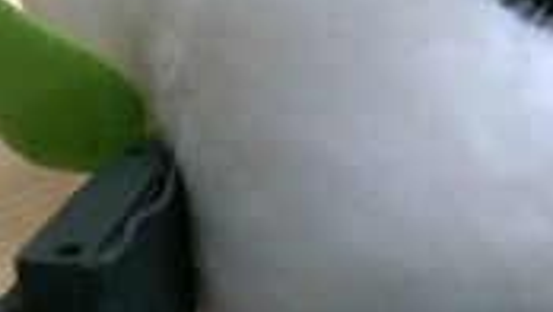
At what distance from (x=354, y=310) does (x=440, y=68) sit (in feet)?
0.092

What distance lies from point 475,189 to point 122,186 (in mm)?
40

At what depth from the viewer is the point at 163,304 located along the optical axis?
0.081 metres

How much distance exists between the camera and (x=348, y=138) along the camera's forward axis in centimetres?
7.9

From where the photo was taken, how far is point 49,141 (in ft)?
0.333

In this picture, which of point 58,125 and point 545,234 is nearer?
point 545,234

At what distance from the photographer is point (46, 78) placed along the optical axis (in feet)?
0.309

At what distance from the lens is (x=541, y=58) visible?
7.3 centimetres

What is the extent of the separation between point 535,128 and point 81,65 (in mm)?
57

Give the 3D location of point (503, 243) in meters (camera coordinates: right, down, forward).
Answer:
(0.026, 0.010, 0.076)

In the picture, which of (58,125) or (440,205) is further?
(58,125)

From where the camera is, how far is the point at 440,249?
0.253ft

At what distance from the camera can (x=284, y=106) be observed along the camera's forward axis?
0.082 m

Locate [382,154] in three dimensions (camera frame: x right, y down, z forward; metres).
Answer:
(0.012, 0.000, 0.077)

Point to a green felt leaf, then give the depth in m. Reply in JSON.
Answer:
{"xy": [42, 84], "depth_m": 0.095}

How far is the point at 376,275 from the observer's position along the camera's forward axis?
0.081 meters
